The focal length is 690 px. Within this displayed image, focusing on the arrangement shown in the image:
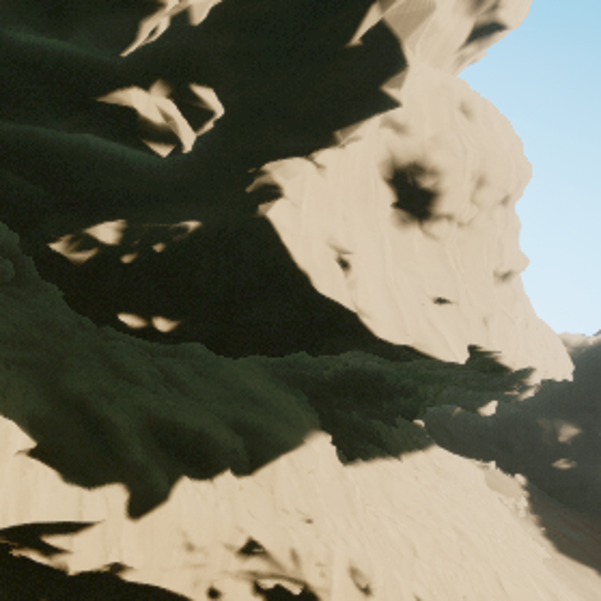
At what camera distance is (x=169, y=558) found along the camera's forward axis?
54.6ft

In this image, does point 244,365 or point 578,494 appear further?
point 578,494

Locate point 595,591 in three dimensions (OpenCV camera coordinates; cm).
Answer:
(2010, 1916, 5576)

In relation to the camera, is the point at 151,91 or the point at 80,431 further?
the point at 80,431

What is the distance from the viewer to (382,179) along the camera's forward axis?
888 inches

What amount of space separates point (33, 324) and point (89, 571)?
759cm

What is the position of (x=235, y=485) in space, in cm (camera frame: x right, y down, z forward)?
(-177, 451, 1909)

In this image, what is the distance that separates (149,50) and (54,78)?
2.21 meters

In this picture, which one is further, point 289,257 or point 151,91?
point 289,257

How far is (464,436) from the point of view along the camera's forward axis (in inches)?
3152

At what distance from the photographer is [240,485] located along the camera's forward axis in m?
19.5

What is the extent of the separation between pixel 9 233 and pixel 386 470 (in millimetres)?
19558

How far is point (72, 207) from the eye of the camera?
19028 millimetres

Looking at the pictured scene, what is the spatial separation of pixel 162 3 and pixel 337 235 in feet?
27.7

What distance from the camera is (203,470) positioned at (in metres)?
19.2

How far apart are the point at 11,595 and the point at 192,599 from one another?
167 inches

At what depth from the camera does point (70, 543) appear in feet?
48.2

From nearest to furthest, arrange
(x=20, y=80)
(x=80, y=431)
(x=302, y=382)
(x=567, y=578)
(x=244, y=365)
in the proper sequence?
(x=20, y=80), (x=80, y=431), (x=244, y=365), (x=302, y=382), (x=567, y=578)

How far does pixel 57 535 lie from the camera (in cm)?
1469

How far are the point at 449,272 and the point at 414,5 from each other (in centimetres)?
819

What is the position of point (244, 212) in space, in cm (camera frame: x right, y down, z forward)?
(-152, -241, 1809)

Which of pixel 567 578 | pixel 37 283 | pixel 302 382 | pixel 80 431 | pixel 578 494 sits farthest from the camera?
pixel 578 494

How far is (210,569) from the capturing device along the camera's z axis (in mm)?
17454
